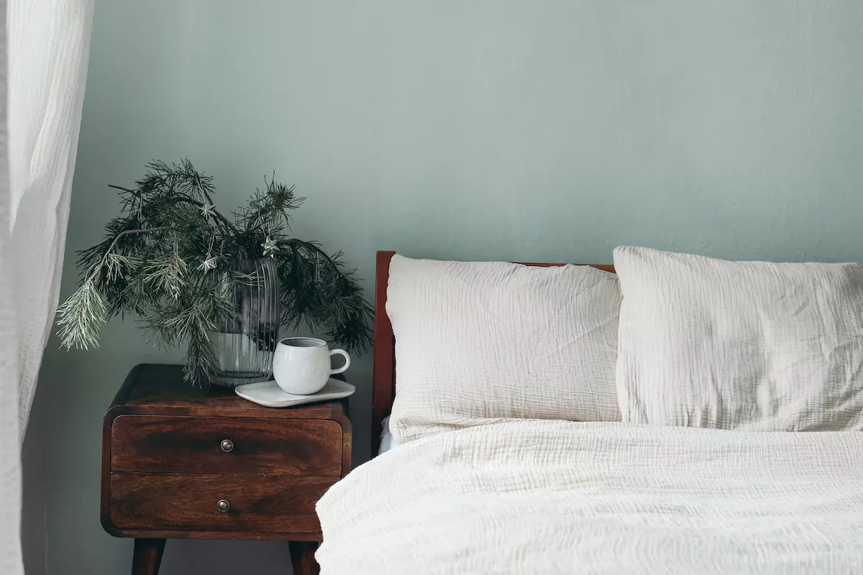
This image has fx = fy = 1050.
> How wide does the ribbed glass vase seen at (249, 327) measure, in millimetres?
107 millimetres
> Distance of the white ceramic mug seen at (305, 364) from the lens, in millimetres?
1904 millimetres
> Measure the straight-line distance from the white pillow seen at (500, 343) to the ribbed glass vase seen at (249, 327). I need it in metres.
0.470 metres
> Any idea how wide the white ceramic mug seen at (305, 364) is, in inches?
5.5 inches
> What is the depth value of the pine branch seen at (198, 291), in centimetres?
190.7 centimetres
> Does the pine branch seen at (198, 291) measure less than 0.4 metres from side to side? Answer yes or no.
No
